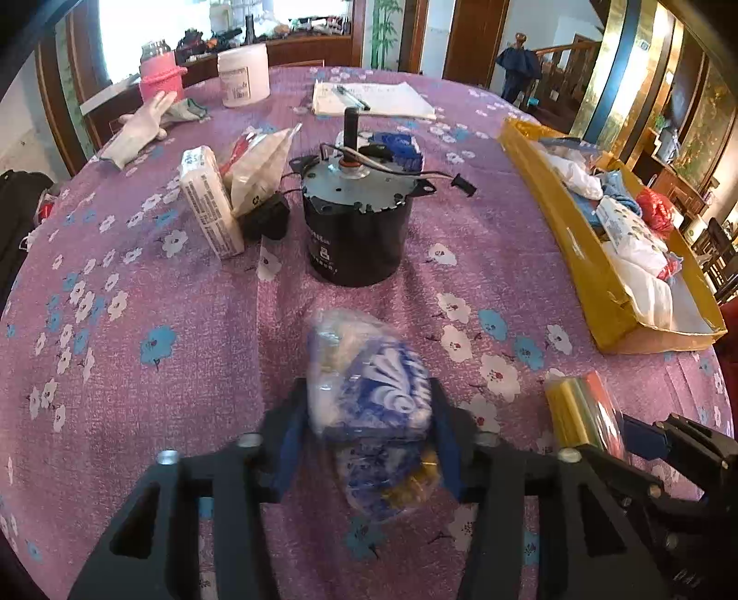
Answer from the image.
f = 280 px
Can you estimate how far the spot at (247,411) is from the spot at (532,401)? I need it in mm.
143 millimeters

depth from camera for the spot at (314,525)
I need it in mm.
92 millimeters

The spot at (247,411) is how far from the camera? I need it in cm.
11.8 centimeters

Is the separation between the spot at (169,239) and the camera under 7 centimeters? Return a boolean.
false

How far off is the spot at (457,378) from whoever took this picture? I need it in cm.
13.3 centimeters

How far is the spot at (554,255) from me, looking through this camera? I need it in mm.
190 millimeters

